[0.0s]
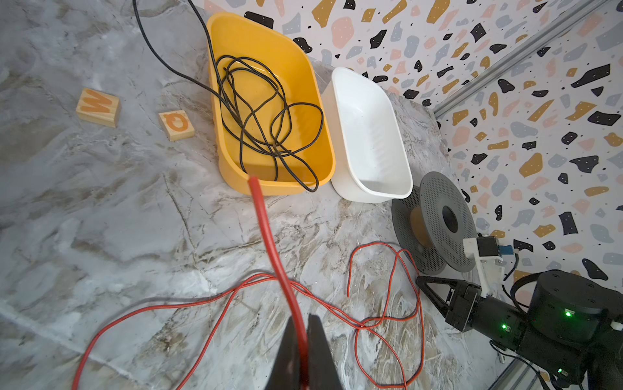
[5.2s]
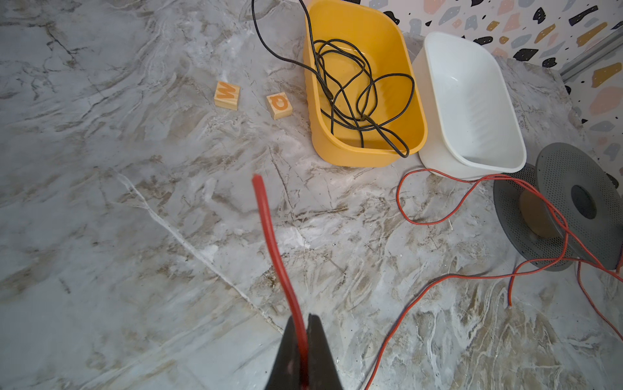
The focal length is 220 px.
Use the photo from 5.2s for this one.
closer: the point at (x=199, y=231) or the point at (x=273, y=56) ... the point at (x=199, y=231)
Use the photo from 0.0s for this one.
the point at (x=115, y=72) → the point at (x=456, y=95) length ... 0.88 metres
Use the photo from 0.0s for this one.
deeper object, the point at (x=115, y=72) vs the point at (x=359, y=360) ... the point at (x=359, y=360)
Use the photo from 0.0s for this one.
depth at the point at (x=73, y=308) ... 0.19 metres
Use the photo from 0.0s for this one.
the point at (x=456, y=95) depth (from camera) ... 0.73 metres
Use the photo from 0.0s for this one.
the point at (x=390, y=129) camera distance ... 0.46 metres
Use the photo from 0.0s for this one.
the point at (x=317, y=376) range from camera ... 0.06 metres
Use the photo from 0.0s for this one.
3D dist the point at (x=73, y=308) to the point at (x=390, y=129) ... 0.52 metres
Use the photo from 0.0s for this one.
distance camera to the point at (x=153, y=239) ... 0.23 metres
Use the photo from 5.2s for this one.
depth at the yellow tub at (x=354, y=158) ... 0.29 metres
